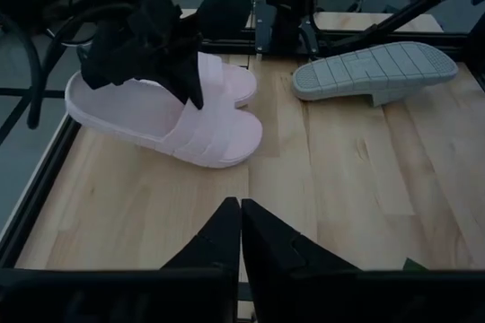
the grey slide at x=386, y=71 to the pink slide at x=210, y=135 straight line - 13.1 inches
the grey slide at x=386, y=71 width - 4.0 inches
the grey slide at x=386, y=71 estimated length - 10.1 inches
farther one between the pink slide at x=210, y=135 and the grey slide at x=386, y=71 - the grey slide
